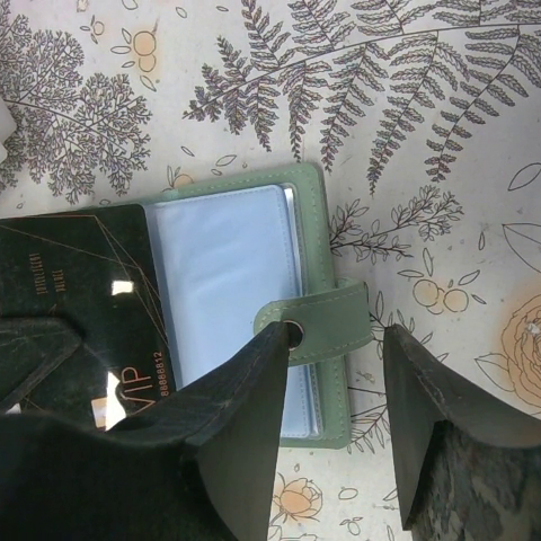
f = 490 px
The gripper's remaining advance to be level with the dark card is 0.040 m.
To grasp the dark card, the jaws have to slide left.
